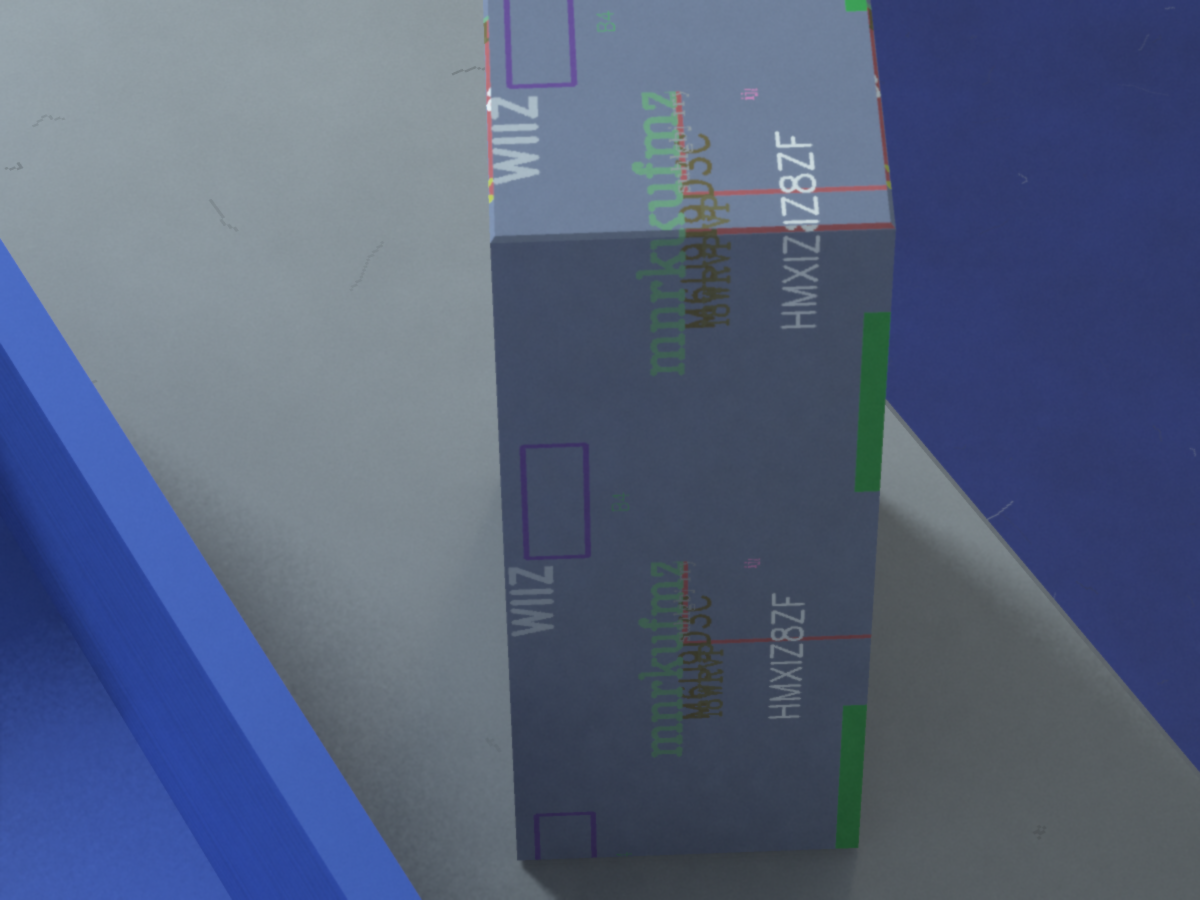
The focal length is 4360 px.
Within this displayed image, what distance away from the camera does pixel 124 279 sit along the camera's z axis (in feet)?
2.989

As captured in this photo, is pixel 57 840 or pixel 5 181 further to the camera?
pixel 5 181

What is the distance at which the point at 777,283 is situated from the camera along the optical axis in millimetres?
694

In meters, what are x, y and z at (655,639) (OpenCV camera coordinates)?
(0.010, 0.033, 0.764)

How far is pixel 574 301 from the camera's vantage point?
69.6 cm

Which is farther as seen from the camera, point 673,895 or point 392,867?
point 673,895

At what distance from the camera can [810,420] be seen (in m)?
0.720

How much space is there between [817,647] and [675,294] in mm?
97

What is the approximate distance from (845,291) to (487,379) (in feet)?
0.675

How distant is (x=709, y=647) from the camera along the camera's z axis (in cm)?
76.7

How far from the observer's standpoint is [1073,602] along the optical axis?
1.777m

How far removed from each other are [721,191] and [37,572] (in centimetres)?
21.9

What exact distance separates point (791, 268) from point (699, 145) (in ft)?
0.082

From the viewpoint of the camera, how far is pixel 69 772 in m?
0.825

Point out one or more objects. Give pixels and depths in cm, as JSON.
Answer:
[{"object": "box", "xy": [688, 415], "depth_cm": 71.8}]

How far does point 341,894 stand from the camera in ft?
2.369

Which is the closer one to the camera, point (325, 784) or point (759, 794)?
point (325, 784)

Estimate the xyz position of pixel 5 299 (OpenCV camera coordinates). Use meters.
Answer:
(-0.110, -0.028, 0.806)
